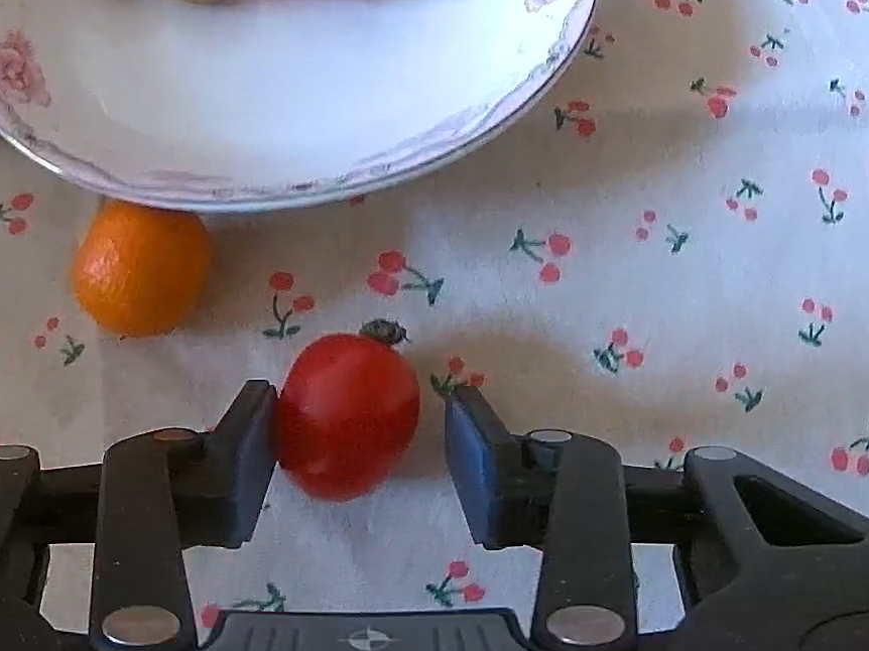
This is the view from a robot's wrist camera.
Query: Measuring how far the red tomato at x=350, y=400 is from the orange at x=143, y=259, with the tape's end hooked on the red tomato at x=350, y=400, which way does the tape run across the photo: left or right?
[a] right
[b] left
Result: [b]
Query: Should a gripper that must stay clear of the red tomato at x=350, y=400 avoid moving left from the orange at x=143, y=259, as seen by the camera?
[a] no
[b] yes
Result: [a]
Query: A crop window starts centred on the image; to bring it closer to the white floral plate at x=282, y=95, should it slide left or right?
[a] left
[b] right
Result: [a]
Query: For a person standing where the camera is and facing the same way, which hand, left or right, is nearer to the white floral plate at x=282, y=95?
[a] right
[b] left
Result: [b]
